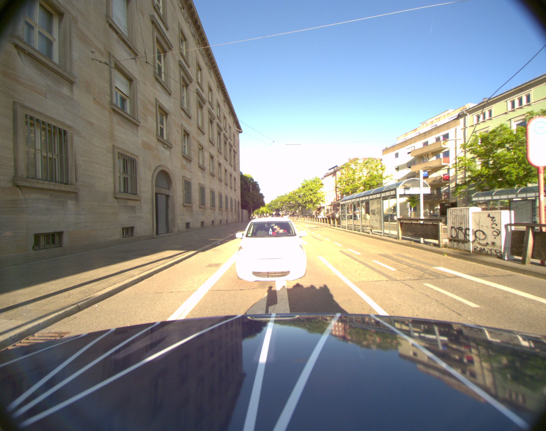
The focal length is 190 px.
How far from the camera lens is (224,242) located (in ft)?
41.9

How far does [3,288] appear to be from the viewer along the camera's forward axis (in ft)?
13.9

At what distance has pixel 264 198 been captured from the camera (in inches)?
2778

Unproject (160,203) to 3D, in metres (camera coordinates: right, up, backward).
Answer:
(-7.65, 0.95, -12.93)

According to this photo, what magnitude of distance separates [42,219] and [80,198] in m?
1.45

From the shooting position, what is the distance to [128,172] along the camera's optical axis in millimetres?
10133

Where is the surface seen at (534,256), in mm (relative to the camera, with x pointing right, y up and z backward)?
(6241, -917, -4589)

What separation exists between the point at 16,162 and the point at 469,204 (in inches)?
1657

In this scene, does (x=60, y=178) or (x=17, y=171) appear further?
(x=60, y=178)

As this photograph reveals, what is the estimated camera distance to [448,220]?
22.1 ft

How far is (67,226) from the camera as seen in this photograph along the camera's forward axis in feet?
22.6

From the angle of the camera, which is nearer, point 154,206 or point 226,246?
point 226,246

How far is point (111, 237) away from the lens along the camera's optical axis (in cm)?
874

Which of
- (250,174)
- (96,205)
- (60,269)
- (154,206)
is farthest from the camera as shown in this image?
(250,174)

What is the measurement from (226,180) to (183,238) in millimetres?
18761

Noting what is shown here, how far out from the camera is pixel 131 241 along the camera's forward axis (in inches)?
389

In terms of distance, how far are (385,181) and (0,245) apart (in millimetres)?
49965

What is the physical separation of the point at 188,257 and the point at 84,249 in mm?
3964

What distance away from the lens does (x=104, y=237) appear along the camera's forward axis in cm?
837

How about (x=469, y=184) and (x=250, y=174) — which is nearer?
(x=469, y=184)

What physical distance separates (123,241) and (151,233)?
7.13ft

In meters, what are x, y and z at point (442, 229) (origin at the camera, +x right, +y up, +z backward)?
(6.04, -0.41, -6.89)

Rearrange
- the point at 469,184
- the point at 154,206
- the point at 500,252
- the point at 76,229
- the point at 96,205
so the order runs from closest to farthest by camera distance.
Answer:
1. the point at 500,252
2. the point at 76,229
3. the point at 96,205
4. the point at 154,206
5. the point at 469,184
